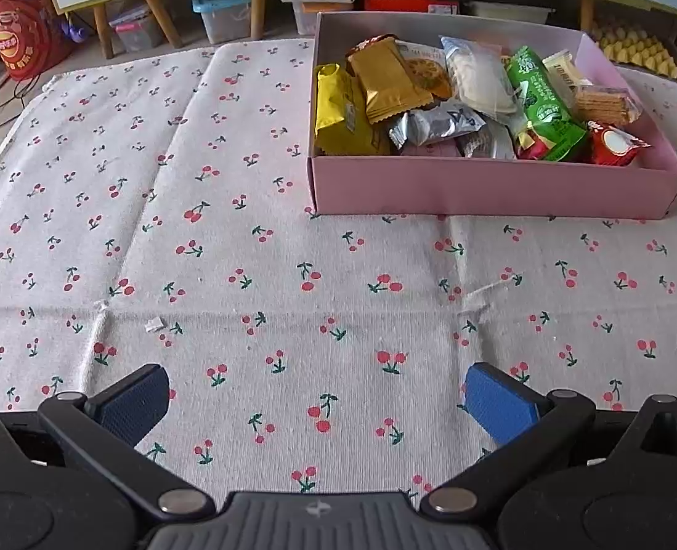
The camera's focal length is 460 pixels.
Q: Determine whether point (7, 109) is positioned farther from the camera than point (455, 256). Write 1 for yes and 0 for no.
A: 1
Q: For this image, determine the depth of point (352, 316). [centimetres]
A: About 22.9 cm
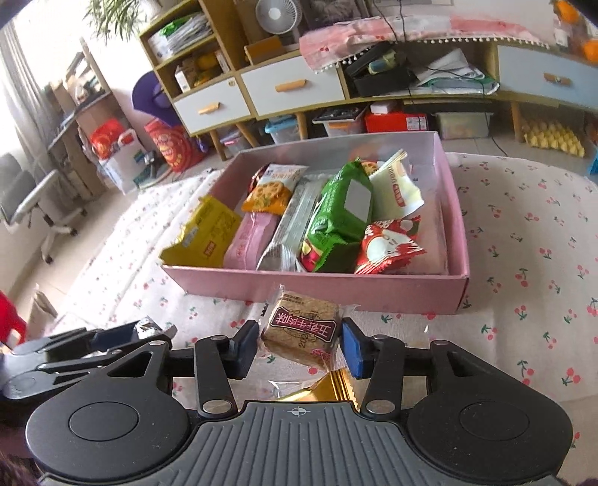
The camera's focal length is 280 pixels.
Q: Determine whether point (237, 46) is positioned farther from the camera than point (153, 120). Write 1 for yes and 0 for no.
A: 0
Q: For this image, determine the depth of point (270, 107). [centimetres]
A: About 95.0 cm
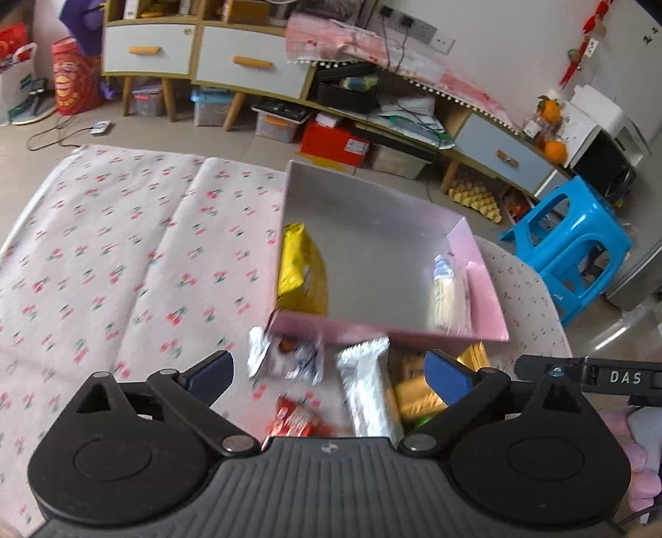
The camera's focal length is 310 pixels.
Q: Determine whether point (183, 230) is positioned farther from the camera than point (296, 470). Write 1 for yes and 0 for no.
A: 1
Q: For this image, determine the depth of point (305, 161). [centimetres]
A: About 97.9 cm
